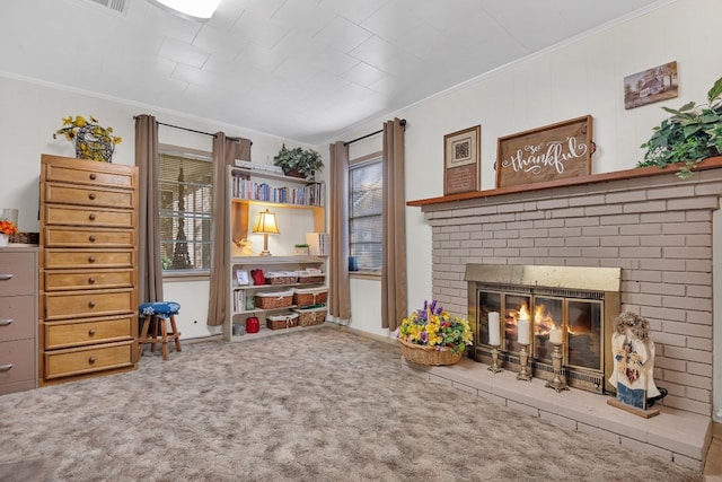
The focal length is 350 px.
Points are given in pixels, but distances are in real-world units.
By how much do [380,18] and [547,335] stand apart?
248 centimetres

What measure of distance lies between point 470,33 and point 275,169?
2792 mm

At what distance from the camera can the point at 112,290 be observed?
293 centimetres

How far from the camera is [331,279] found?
4.57 metres

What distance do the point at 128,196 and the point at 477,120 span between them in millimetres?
3158

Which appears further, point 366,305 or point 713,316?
point 366,305

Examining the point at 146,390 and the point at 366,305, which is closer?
the point at 146,390

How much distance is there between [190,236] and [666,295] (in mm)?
4297

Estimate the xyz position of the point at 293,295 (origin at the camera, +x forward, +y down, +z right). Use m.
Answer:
(4.43, 0.69, -0.86)

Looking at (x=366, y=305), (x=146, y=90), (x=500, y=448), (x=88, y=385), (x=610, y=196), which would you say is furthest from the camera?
(x=366, y=305)

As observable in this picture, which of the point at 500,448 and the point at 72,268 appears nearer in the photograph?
the point at 500,448

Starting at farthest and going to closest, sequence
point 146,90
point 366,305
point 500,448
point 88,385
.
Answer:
1. point 366,305
2. point 146,90
3. point 88,385
4. point 500,448

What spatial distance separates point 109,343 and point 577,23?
4.27m

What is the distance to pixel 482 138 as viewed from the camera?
10.1 ft

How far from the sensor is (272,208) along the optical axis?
4648 mm

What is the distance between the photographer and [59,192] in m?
2.72

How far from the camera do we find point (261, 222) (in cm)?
432

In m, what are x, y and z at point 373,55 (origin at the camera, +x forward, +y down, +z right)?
(2.75, -1.46, 0.10)

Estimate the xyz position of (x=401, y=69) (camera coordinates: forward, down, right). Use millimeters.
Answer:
(2971, -1466, 342)

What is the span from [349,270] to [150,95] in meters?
2.84

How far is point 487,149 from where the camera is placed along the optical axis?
3029 mm

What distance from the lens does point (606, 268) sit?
7.26 feet

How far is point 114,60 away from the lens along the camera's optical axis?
282cm
